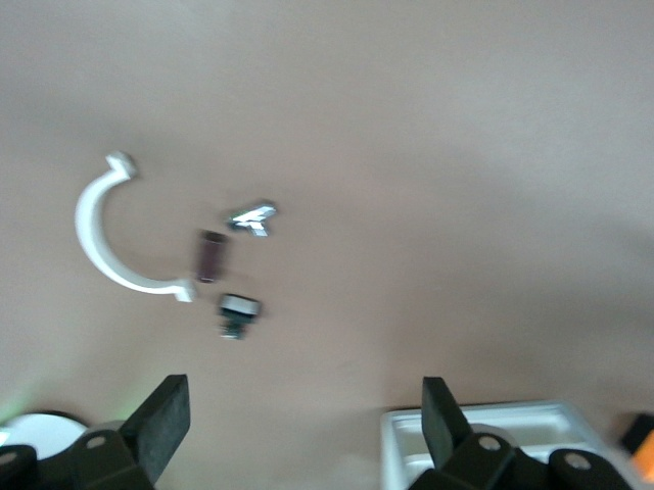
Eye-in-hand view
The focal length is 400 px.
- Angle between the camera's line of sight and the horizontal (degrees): 68
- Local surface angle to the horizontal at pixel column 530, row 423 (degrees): 27
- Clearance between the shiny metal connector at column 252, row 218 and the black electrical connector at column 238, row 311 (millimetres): 93
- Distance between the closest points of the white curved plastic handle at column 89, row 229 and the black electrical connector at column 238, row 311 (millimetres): 34
